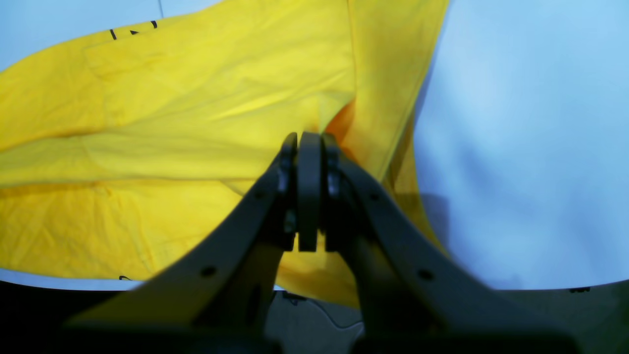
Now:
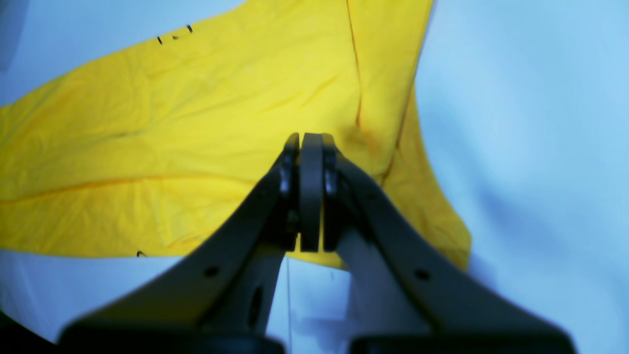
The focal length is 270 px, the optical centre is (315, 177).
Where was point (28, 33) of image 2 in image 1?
out of view
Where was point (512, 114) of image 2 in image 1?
out of view
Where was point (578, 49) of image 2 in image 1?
out of view
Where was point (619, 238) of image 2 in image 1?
[480, 86]
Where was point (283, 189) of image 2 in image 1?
on the gripper
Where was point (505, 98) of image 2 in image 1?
out of view
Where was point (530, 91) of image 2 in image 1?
out of view
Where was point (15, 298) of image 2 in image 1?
out of view
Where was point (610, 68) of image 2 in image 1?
out of view
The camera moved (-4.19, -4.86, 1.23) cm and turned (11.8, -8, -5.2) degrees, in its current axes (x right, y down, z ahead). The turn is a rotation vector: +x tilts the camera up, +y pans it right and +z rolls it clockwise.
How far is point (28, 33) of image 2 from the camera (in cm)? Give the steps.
Match in image 1: out of view, so can't triangulate
Depth ≈ 32.7 cm
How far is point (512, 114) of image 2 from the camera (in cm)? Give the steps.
Match in image 1: out of view, so can't triangulate
Depth ≈ 17.0 cm
